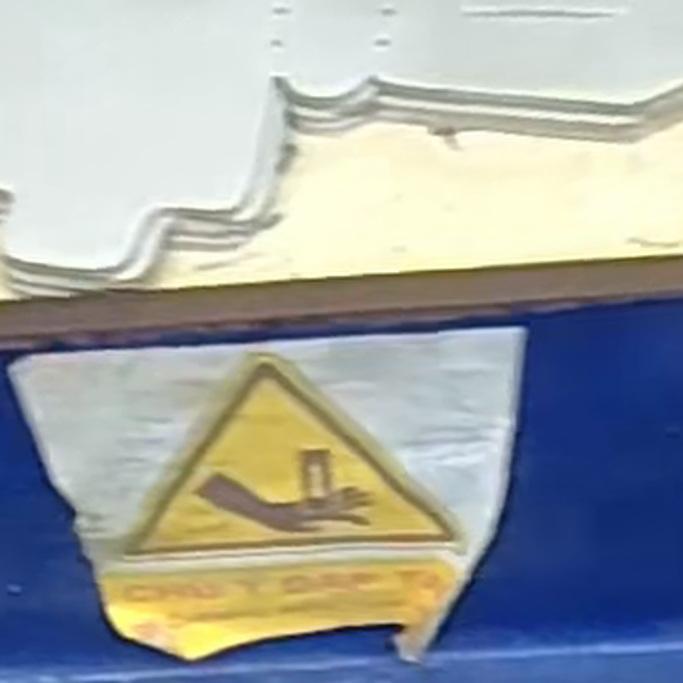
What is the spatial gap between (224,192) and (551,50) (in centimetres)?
9.9

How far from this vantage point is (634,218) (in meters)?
0.382

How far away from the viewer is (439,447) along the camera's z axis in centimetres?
40.9

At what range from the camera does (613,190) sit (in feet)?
1.278

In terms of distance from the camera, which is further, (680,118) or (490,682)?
(490,682)

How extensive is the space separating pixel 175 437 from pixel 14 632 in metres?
0.136

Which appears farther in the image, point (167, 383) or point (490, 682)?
point (490, 682)

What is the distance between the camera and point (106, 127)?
39.3cm

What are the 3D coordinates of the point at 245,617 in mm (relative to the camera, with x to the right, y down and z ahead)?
(-32, 92, 487)

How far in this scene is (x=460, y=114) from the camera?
400 mm

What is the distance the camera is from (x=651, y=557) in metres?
0.527

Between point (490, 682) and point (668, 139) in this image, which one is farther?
point (490, 682)

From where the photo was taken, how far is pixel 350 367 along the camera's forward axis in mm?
374

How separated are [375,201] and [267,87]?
0.044 meters

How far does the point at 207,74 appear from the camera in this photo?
1.325ft

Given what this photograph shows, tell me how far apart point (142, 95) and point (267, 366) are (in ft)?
0.276

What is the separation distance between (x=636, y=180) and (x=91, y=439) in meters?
0.161

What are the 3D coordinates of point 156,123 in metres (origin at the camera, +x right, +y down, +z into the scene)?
(-0.049, -0.058, 0.394)

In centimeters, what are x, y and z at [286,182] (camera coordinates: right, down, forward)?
(-1.5, -4.2, 39.6)

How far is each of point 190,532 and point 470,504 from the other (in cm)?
8.4

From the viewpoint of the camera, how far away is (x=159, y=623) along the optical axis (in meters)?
0.484
